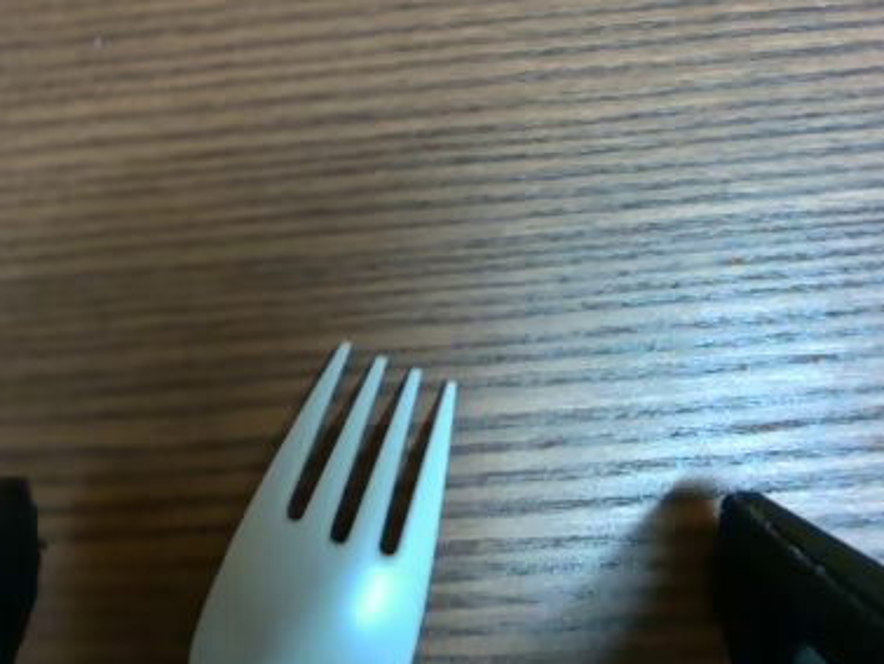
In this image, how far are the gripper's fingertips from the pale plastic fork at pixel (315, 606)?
Around 0.5 inches to the pale plastic fork at pixel (315, 606).
